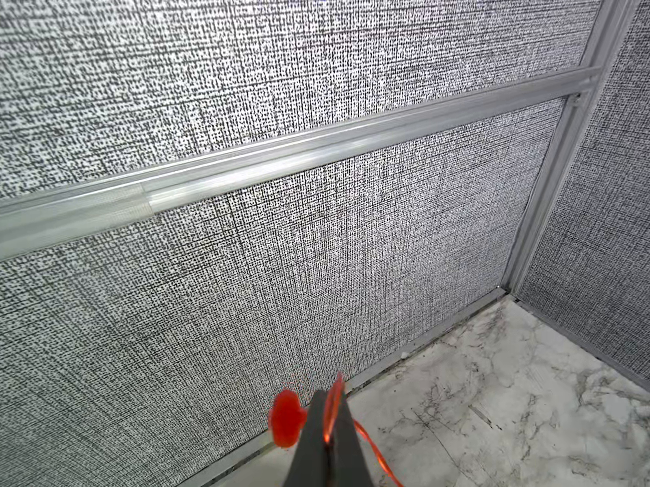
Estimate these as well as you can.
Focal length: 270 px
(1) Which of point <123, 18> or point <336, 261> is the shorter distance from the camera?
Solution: point <123, 18>
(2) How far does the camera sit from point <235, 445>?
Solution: approx. 49.5 centimetres
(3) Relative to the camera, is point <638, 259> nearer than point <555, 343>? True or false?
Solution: true
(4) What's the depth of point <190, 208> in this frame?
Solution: approx. 28.9 centimetres
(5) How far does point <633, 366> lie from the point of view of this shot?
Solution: approx. 56.6 centimetres
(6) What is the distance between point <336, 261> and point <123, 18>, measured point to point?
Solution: approx. 34.0 centimetres
